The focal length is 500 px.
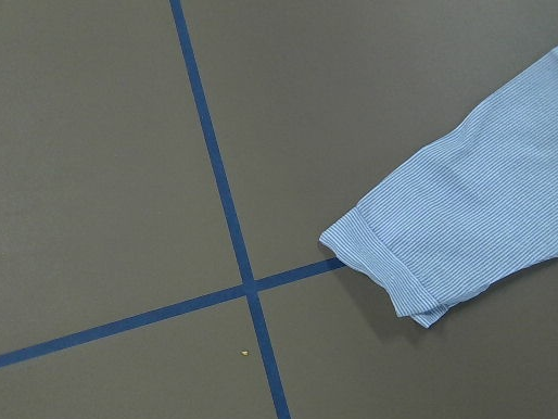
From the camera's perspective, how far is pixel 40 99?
49.0 centimetres

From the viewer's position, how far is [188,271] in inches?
17.02

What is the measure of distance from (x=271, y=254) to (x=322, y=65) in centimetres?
18.6

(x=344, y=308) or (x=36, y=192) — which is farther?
(x=36, y=192)

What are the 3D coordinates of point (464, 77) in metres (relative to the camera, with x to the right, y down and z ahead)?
(0.172, -0.123, 0.465)

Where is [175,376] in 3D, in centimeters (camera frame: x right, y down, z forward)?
(-8.4, 13.5, 40.9)

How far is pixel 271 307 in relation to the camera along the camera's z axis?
419 mm

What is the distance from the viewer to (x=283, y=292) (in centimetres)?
42.2

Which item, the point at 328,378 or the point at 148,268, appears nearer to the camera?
the point at 328,378

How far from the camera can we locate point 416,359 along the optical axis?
0.398 meters

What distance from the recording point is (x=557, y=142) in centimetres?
43.9

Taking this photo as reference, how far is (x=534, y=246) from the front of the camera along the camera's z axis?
41.1 cm

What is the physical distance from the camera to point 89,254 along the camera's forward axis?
443 mm

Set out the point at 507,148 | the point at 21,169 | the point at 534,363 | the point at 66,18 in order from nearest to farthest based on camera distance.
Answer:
1. the point at 534,363
2. the point at 507,148
3. the point at 21,169
4. the point at 66,18

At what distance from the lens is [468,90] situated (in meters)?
0.461

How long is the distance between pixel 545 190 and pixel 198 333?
321 millimetres

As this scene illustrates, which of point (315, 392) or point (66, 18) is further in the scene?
point (66, 18)

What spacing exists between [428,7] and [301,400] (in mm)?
381

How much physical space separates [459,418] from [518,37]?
1.148 feet

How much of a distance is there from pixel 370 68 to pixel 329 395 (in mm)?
294

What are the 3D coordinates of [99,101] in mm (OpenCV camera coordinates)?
(-167, -100, 484)

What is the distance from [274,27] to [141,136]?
0.163 m

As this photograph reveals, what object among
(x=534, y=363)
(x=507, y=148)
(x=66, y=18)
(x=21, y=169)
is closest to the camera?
(x=534, y=363)
